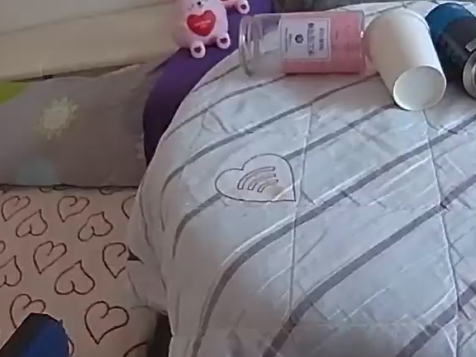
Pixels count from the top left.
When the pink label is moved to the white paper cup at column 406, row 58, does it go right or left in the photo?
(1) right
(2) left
1
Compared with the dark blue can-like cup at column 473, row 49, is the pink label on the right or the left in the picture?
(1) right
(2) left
2
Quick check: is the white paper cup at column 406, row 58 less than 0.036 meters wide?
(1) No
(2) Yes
1
